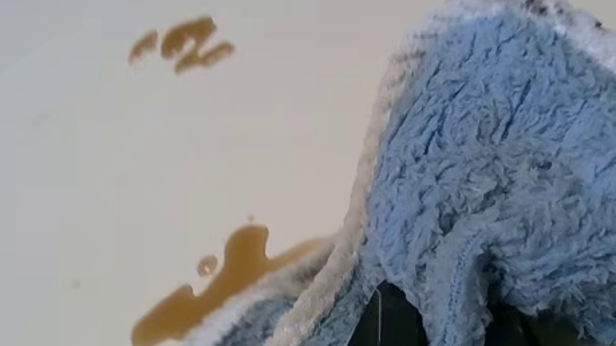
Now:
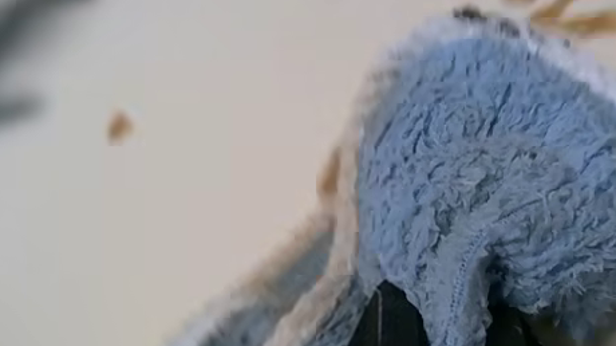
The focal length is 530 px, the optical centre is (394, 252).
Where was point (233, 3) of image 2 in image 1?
[17, 163]
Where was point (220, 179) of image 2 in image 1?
[17, 281]
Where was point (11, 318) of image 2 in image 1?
out of view
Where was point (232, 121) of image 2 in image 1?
[23, 240]
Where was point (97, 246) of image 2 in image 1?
out of view
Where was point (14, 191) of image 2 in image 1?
out of view
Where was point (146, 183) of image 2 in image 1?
out of view
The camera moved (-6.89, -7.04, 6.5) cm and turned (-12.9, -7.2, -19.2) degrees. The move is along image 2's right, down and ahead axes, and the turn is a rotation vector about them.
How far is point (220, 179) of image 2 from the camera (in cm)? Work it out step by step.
Same point in image 1: (17, 281)
Lens distortion: small
Without the rotation = (17, 281) rotated by (12.9, 7.2, 19.2) degrees = (127, 54)
Parallax in y = 54 - 179 = -125 px
Pixels from centre = 54 - 252 = -198 px
Depth = (focal length * move down - pixels from centre * move ahead) / parallax = (530 * (-7.04) - (-198) * 6.5) / (-125) = (-3731.2 - (-1287)) / (-125) = -2444.2 / (-125) = 19.6 cm
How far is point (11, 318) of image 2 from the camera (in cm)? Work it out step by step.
Same point in image 1: out of view, so can't triangulate
Depth ~ 21.3 cm
